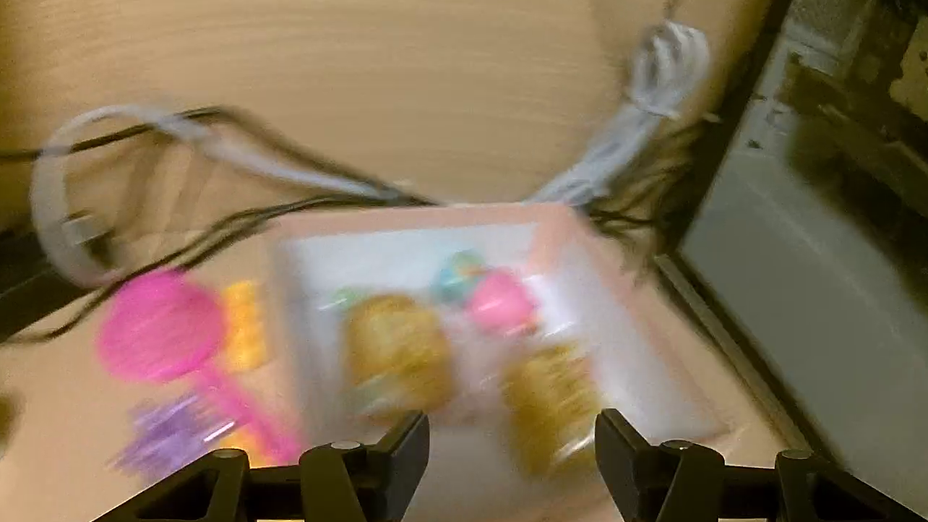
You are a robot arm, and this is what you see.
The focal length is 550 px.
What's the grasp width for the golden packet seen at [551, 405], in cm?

5.0 cm

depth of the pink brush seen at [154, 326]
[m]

0.251 m

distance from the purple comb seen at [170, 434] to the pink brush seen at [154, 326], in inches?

2.4 in

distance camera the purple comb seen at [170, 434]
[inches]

9.2 in

